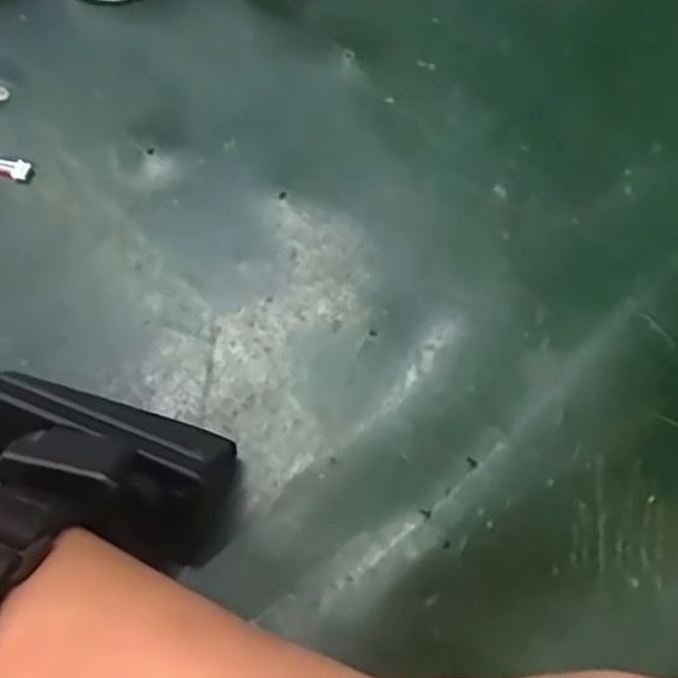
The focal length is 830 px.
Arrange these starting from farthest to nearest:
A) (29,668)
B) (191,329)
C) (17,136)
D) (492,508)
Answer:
1. (17,136)
2. (191,329)
3. (492,508)
4. (29,668)

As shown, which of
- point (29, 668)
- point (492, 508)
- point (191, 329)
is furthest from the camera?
point (191, 329)

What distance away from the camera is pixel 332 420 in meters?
0.267

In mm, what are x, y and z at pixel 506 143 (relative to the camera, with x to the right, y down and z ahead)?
(61, -71, 298)

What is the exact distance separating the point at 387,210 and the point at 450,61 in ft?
0.227

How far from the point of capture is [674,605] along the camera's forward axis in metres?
0.249

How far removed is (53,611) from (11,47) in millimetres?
225

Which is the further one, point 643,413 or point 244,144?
point 244,144

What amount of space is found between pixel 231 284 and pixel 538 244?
0.345ft

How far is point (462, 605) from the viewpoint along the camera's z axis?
24.4 cm

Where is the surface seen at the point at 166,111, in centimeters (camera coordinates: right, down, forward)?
(-6.4, -8.4, 30.5)

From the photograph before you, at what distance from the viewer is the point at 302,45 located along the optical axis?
1.032 ft

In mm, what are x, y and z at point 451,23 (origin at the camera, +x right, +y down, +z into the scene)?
(44, -123, 318)

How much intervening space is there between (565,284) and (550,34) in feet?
0.351

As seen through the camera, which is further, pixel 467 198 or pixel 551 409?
pixel 467 198

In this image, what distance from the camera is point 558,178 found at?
291mm

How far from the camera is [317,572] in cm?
24.6

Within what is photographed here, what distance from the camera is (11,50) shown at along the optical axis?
0.317 m

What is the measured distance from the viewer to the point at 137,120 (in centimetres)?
30.3

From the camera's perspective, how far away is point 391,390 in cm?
26.7

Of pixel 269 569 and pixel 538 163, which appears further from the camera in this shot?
pixel 538 163

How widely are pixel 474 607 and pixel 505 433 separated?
51 millimetres

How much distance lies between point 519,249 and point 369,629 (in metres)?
0.130
